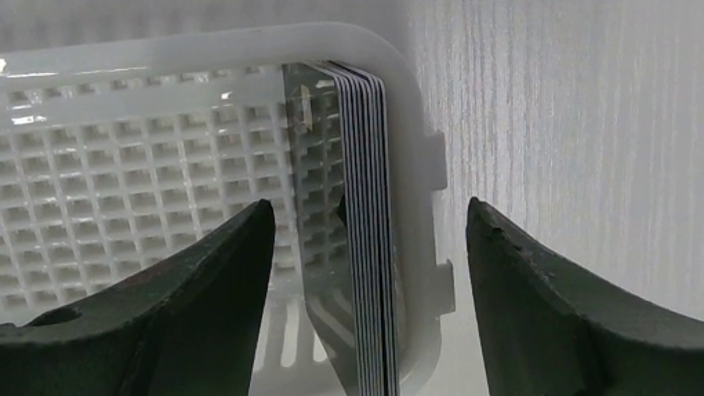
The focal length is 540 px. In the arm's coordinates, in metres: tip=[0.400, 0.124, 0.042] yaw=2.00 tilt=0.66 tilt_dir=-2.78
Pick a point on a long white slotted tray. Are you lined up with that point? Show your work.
Long white slotted tray: at (94, 159)
Going straight down, the gripper lands at: (370, 213)
Error right in the picture ≈ -0.082 m
Error up in the picture ≈ 0.010 m
Picture right, in the arm's axes = (cos(yaw), sin(yaw)) = (cos(2.00), sin(2.00)) = (-0.416, 0.909)
Picture up, in the arm's axes = (-sin(yaw), cos(yaw)) = (-0.909, -0.416)
Move = error right × picture right + error up × picture up = -0.082 × (-0.416, 0.909) + 0.010 × (-0.909, -0.416) = (0.025, -0.079) m
Target = tip + move = (0.400, 0.124) + (0.025, -0.079) = (0.425, 0.045) m
Length of the move = √(0.025² + (-0.079)²) = 0.083 m
Lined up (within 0.02 m)? 0.083 ≥ 0.02, so no
